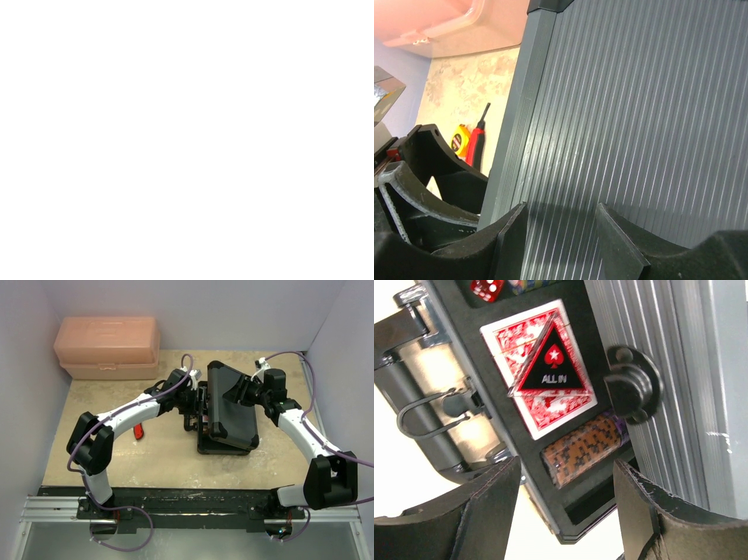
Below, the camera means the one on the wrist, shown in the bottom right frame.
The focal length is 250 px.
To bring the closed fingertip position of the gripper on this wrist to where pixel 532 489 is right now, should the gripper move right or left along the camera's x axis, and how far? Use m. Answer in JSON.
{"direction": "left", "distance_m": 0.028}

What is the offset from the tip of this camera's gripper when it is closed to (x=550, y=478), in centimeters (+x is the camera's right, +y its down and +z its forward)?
(-1.3, 2.6, 7.6)

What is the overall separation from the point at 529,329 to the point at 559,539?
189 mm

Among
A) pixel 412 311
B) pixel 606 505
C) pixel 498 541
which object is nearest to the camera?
pixel 498 541

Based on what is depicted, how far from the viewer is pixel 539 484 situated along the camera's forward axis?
0.219 m

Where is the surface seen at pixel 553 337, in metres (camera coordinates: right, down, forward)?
(-0.005, -0.062, 0.188)

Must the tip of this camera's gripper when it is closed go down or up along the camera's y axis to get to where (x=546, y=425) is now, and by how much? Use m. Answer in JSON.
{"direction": "up", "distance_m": 0.021}

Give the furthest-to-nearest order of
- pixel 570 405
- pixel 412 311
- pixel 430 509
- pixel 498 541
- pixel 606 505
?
pixel 606 505
pixel 570 405
pixel 412 311
pixel 498 541
pixel 430 509

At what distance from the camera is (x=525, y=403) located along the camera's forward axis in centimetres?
19.4

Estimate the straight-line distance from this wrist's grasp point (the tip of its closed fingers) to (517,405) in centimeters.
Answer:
6.7

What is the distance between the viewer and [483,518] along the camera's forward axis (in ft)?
0.301

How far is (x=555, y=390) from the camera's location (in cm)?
19.8

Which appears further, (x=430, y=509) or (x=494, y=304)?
(x=494, y=304)

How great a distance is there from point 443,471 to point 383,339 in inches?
4.19

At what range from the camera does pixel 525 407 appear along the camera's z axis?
0.195 m

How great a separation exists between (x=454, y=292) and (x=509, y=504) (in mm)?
136

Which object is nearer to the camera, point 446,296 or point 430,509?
point 430,509

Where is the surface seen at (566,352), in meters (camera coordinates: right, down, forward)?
(0.004, -0.052, 0.194)

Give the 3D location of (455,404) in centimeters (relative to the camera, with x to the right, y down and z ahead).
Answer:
(-8.0, -1.2, 19.7)

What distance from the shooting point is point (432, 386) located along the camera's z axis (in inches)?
8.50

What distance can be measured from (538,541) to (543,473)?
0.392 ft

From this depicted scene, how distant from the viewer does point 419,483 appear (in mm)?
225

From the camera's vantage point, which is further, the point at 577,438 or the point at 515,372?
the point at 577,438

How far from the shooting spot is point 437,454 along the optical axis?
20.8cm

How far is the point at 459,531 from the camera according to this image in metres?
0.074

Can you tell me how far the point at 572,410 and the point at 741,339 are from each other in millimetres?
129

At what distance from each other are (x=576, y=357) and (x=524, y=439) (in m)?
0.078
